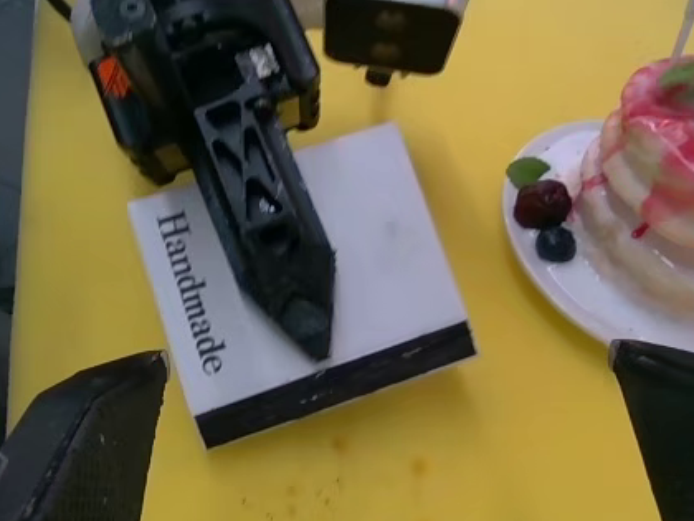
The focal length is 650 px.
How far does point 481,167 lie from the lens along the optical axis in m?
0.27

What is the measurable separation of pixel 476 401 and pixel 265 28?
0.12 meters

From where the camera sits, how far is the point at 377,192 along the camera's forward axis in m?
0.19

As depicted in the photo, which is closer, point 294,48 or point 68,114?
point 294,48

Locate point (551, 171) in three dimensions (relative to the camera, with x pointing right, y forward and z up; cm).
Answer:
(7.9, 25.3, 3.4)

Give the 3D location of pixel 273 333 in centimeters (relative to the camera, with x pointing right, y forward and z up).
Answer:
(-2.0, 17.4, -2.0)

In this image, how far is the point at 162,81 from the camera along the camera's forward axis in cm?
16.7

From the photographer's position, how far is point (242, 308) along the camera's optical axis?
0.572ft

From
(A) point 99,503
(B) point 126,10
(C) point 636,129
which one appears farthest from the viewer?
(C) point 636,129

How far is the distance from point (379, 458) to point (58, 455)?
0.414 feet

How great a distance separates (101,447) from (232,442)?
4.17 inches

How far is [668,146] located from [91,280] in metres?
0.18

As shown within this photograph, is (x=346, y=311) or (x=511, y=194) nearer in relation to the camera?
(x=346, y=311)

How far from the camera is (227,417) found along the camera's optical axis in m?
0.17

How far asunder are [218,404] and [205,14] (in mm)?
104

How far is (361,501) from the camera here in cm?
17.2

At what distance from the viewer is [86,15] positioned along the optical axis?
17.9 centimetres

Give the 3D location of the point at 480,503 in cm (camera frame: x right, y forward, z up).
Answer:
(3.7, 17.7, -6.8)

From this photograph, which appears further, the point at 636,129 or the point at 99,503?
the point at 636,129

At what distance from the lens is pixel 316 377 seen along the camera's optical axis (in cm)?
17.3

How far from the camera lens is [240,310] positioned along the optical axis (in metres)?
0.17

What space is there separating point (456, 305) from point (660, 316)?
3.04 inches

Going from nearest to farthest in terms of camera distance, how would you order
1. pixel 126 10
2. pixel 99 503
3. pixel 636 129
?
pixel 99 503, pixel 126 10, pixel 636 129
